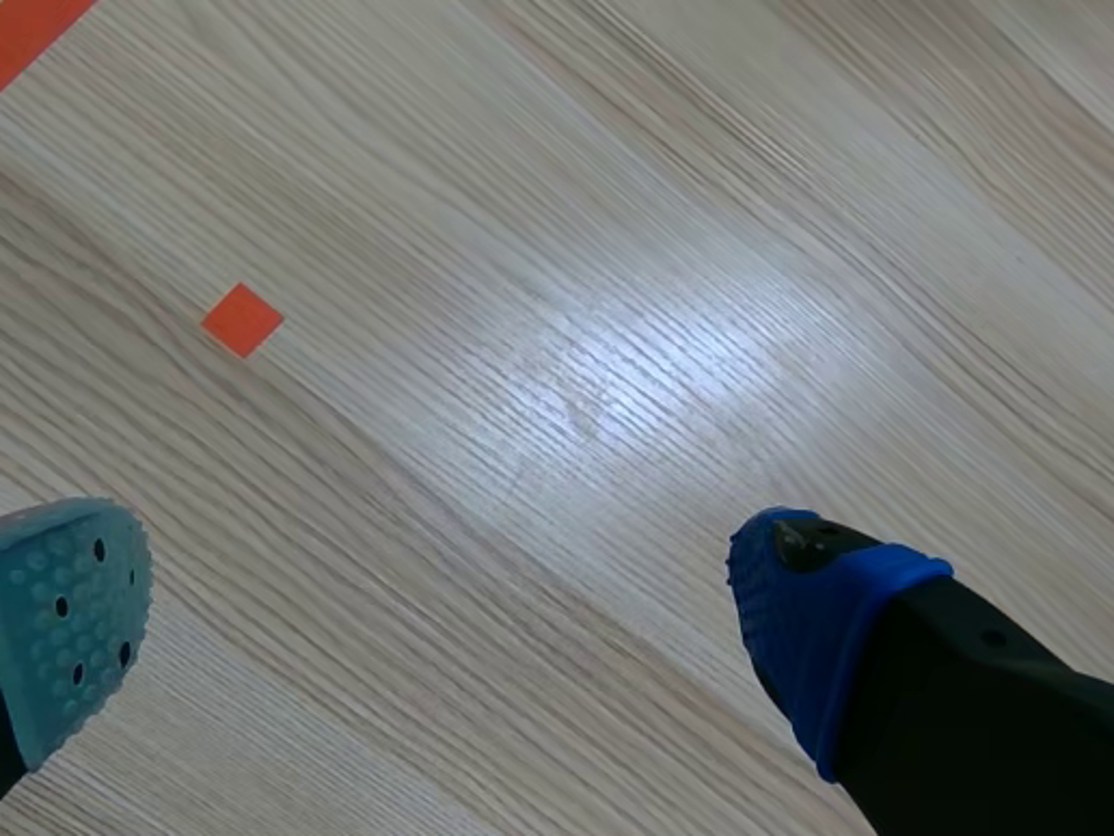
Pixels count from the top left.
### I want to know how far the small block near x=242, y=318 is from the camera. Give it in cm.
28.9 cm.

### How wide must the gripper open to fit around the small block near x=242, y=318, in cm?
2.0 cm.

